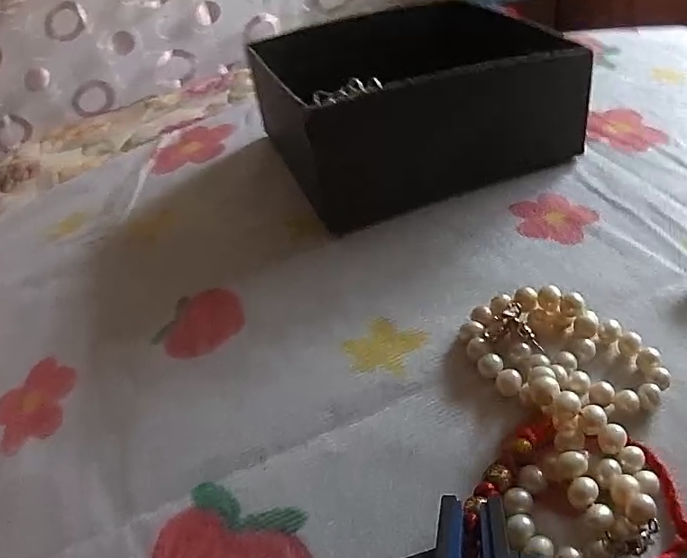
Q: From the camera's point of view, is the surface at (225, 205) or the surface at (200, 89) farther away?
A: the surface at (200, 89)
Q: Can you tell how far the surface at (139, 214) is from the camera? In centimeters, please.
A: Its depth is about 28.3 cm.
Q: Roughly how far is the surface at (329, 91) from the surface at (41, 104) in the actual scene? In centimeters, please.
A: Roughly 190.4 cm.
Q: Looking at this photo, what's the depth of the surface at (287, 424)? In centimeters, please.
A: The surface at (287, 424) sits about 16.2 cm away.
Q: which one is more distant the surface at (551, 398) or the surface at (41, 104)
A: I'd go with the surface at (41, 104).
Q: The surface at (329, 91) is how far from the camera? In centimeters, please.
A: About 30.8 cm from the camera.
